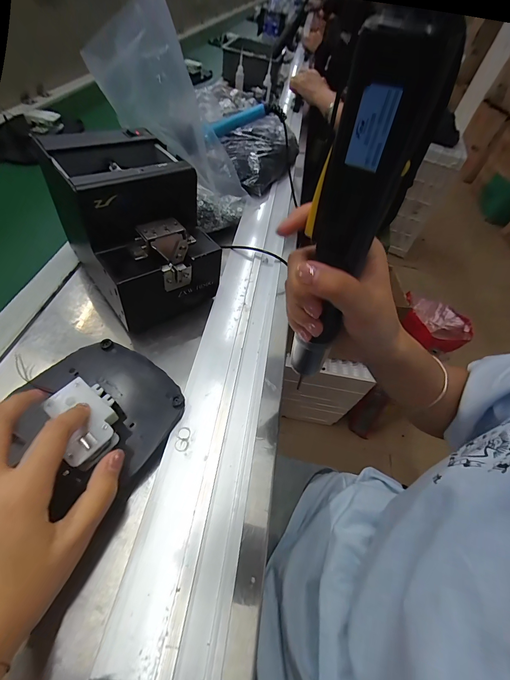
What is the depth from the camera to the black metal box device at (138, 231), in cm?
35.2
